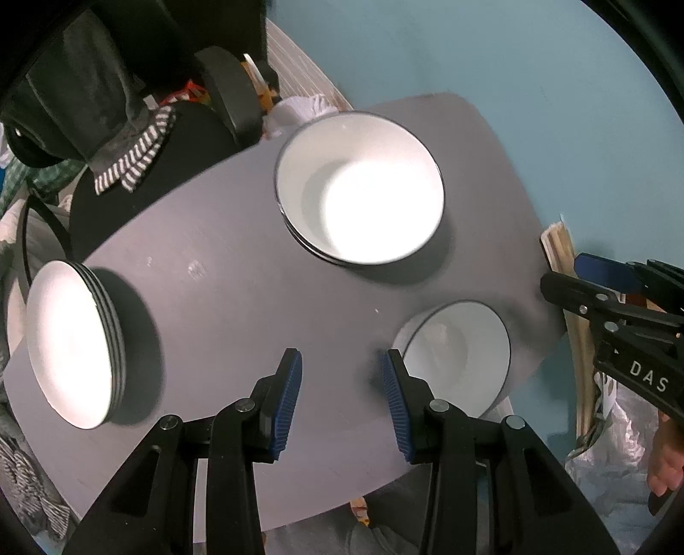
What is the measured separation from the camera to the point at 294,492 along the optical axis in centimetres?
20.0

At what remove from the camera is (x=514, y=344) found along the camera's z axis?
9.51 inches

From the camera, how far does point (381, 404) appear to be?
0.217 m

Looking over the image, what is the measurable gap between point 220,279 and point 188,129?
409 millimetres

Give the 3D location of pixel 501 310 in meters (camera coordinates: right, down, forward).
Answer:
(0.171, 0.024, 0.239)

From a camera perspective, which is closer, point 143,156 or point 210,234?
point 210,234

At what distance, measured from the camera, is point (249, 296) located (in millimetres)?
204

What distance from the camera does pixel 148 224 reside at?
0.190 metres

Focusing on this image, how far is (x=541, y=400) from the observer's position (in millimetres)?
322

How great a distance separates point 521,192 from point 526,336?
0.574 ft

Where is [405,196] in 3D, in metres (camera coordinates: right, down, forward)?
(0.049, -0.068, 0.184)

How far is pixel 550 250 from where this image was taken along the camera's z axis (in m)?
0.238

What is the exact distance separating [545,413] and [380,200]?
462 millimetres

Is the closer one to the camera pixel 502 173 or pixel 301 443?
pixel 301 443

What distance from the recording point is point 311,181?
0.611ft

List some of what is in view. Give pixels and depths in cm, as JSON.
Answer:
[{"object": "black chair", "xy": [231, 94], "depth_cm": 25.6}, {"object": "striped cloth", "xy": [133, 158], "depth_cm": 35.2}, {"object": "grey table", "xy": [222, 278], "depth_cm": 20.1}, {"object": "single white dark-rimmed bowl", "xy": [462, 354], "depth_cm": 22.9}]

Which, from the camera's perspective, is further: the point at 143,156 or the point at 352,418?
the point at 143,156

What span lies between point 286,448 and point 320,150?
0.249 meters
